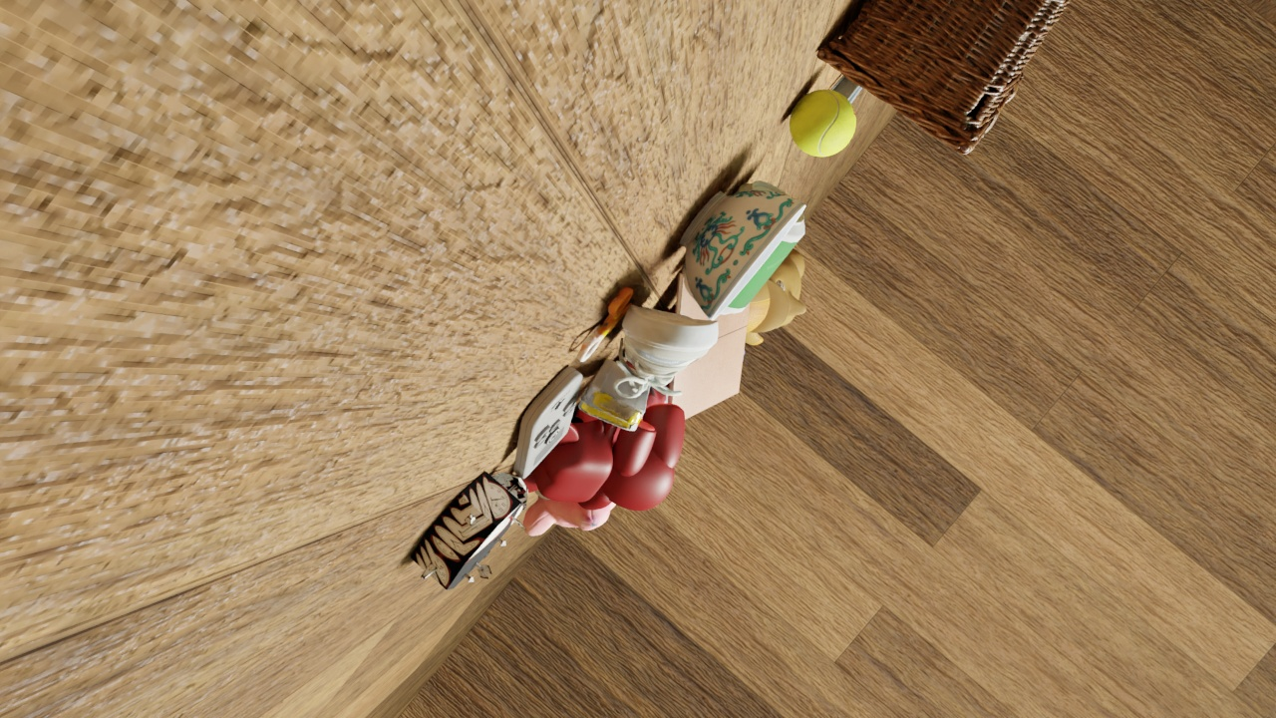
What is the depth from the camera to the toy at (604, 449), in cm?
107.5
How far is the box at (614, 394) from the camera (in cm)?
97.6
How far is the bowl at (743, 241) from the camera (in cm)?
89.9
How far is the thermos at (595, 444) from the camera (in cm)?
119.5
